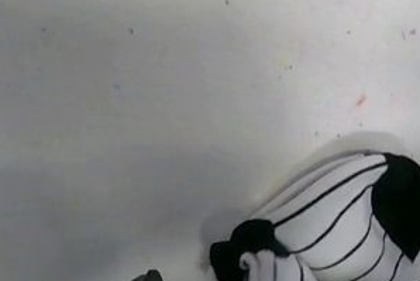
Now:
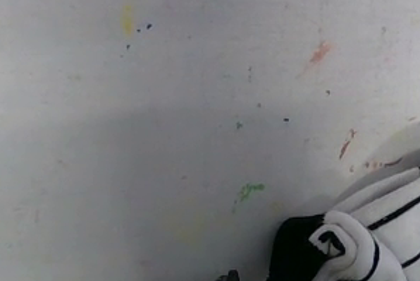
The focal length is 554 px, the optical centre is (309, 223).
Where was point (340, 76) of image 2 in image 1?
[368, 116]
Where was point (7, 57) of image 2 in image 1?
[229, 68]
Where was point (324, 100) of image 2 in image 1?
[358, 129]
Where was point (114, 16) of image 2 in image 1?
[278, 58]
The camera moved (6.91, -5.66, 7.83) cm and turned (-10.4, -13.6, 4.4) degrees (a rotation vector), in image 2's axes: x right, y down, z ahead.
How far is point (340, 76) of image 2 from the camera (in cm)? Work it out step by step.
Match in image 1: (368, 116)
Lens distortion: small
With the camera's turn undone = (368, 116) rotated by (10.4, 13.6, -4.4) degrees = (501, -13)
Parallax in x = 501 - 340 = 161 px
Pixels from centre = 501 - 309 = 192 px
Depth = (focal length · move right - pixels from centre · move ahead) / parallax = (554 · 6.91 - 192 · 7.83) / 161 = (3828.14 - 1503.36) / 161 = 2324.78 / 161 = 14.4 cm
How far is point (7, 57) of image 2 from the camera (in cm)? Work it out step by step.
Match in image 1: (229, 68)
Lens distortion: small
With the camera's turn undone = (229, 68) rotated by (10.4, 13.6, -4.4) degrees = (344, -44)
Parallax in x = 344 - 7 = 337 px
Pixels from centre = 344 - 309 = 35 px
Depth = (focal length · move right - pixels from centre · move ahead) / parallax = (554 · 6.91 - 35 · 7.83) / 337 = (3828.14 - 274.05) / 337 = 3554.09 / 337 = 10.5 cm
